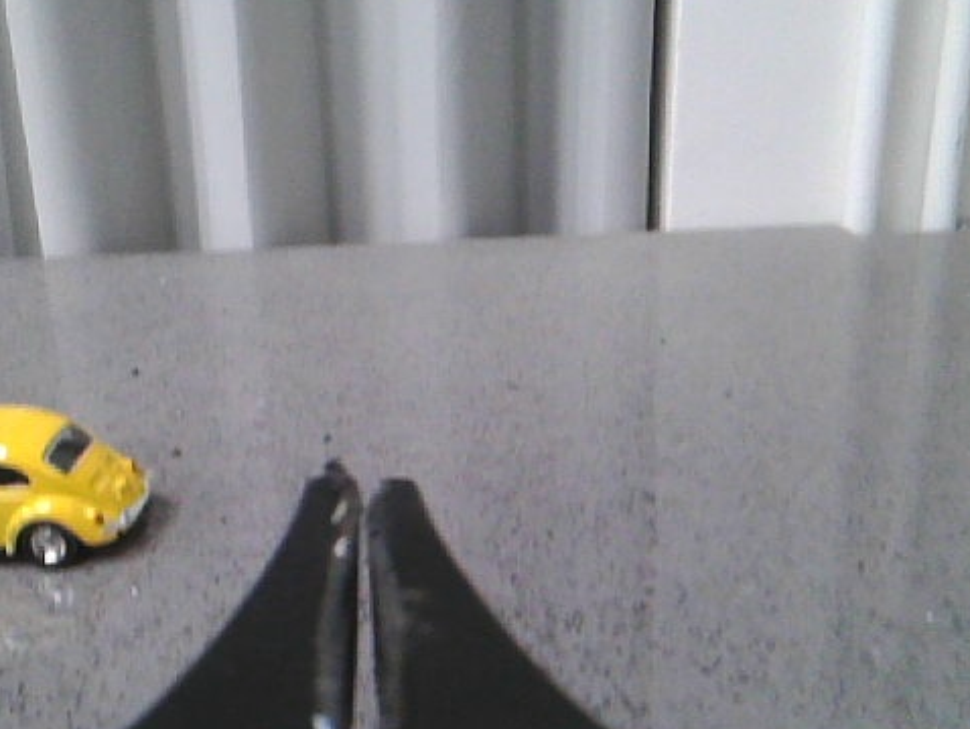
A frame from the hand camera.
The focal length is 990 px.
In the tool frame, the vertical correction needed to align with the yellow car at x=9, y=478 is 104 mm down.
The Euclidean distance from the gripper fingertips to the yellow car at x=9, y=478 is 238 mm.
